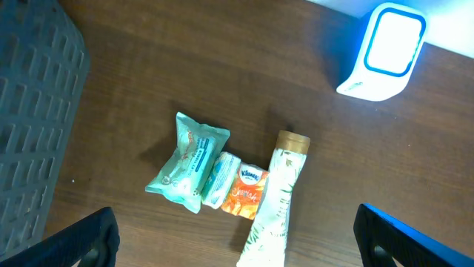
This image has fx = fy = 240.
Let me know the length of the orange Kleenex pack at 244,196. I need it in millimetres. Roughly 74 mm at its longest.
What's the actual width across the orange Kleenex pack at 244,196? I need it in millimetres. About 46 mm, judging by the image.
